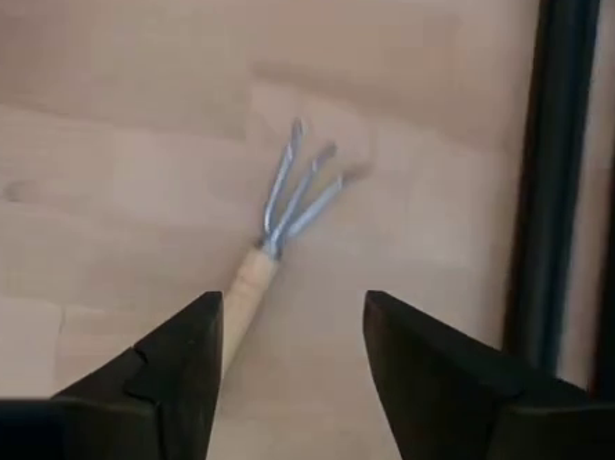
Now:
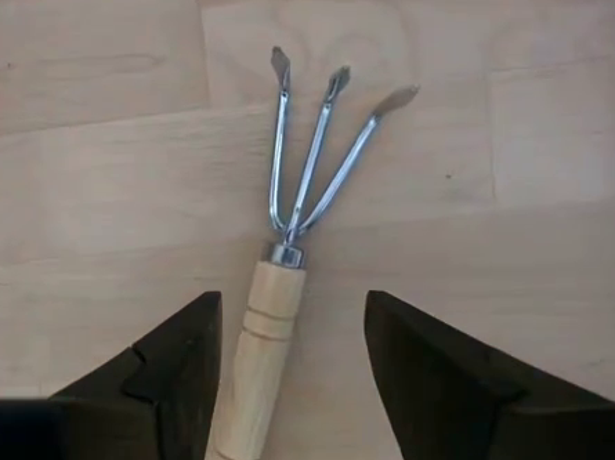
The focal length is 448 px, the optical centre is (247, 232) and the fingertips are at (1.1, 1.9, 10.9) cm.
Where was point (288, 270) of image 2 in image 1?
[269, 258]
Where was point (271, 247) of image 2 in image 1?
[261, 241]
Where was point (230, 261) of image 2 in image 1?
[228, 245]
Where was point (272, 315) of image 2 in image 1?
[254, 285]
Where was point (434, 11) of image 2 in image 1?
[390, 129]
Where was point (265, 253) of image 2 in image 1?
[256, 244]
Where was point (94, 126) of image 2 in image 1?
[158, 132]
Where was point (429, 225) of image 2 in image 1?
[359, 254]
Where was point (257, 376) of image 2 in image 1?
[235, 322]
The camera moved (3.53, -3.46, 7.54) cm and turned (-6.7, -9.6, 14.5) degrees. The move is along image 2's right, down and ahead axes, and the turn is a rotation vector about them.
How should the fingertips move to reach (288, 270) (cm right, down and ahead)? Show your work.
In image 1: (269, 258)
Lens distortion: small
Corrected for the turn = (269, 258) rotated by (6.7, 9.6, -14.5) degrees = (344, 190)
Parallax in y = 190 - 270 = -80 px
Pixels from centre = 190 - 232 = -42 px
Depth = (focal length * move down - pixels from centre * move ahead) / parallax = (448 * (-3.46) - (-42) * 7.54) / (-80) = (-1550.08 - (-316.68)) / (-80) = -1233.4 / (-80) = 15.4 cm
Right of the camera = (x - centre x) * depth / focal length = (288 - 247) * 15.4 / 448 = 1.4 cm
Down from the camera = (y - centre y) * depth / focal length = (270 - 232) * 15.4 / 448 = 1.3 cm
From the fingertips = (right, down, depth) - fingertips = (1.4, 1.3, 15.4) - (1.1, 1.9, 10.9) = (0.3, -0.6, 4.5) cm
Is that point where the fingertips would close? no
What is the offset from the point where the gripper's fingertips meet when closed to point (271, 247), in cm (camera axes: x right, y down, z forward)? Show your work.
In image 1: (261, 241)
Lens distortion: small
Corrected for the turn = (261, 241) rotated by (6.7, 9.6, -14.5) degrees = (332, 175)
Parallax in y = 175 - 247 = -72 px
Pixels from centre = 175 - 232 = -57 px
Depth = (focal length * move down - pixels from centre * move ahead) / parallax = (448 * (-3.46) - (-57) * 7.54) / (-72) = (-1550.08 - (-429.78)) / (-72) = -1120.3 / (-72) = 15.6 cm
Right of the camera = (x - centre x) * depth / focal length = (271 - 247) * 15.6 / 448 = 0.8 cm
Down from the camera = (y - centre y) * depth / focal length = (247 - 232) * 15.6 / 448 = 0.5 cm
From the fingertips = (right, down, depth) - fingertips = (0.8, 0.5, 15.6) - (1.1, 1.9, 10.9) = (-0.3, -1.4, 4.7) cm
Is that point where the fingertips would close? no
